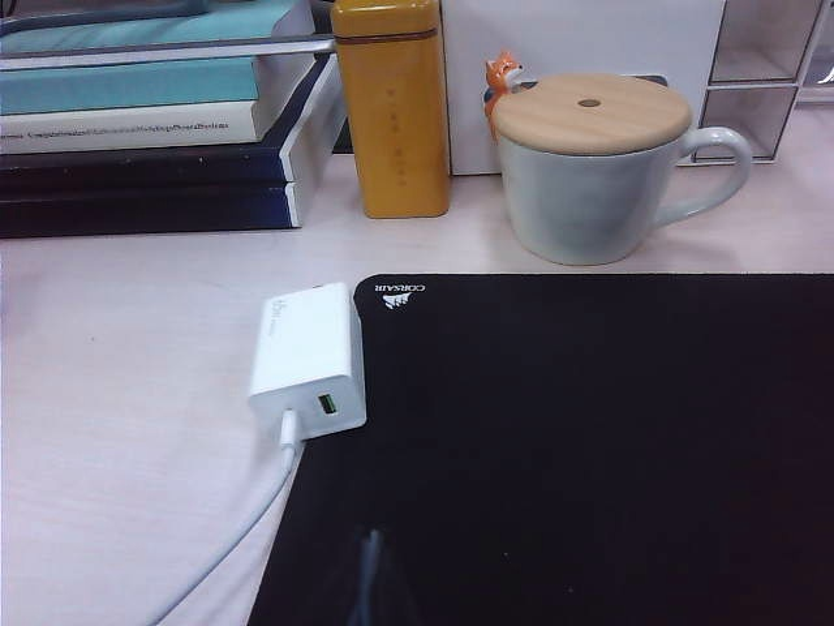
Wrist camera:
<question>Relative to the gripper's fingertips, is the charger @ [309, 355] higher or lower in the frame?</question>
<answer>higher</answer>
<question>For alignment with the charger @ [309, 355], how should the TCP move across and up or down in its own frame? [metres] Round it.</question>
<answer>0.04 m left, 0.07 m down</answer>
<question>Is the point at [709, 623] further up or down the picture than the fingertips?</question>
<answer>down</answer>
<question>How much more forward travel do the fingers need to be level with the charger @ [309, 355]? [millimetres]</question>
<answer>142 mm</answer>
